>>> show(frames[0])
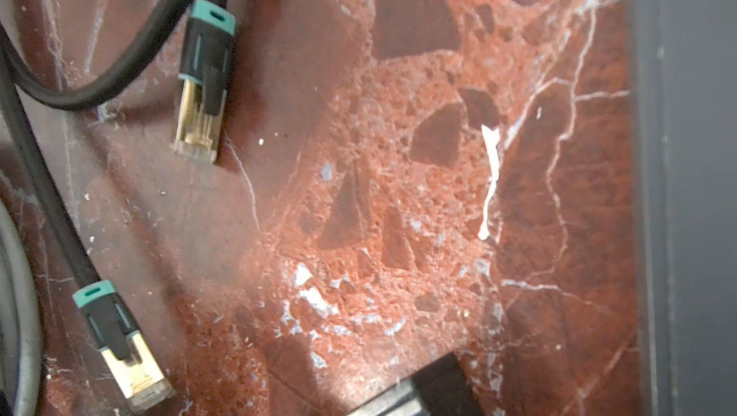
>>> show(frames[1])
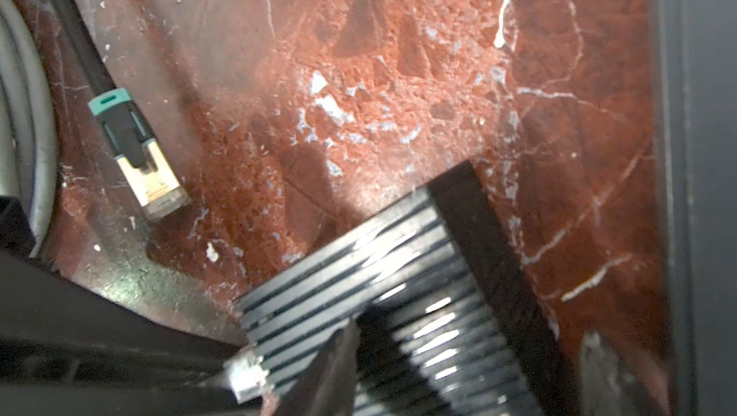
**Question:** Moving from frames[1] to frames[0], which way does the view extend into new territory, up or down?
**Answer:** Up

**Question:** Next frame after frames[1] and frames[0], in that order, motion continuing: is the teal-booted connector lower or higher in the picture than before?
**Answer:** Lower

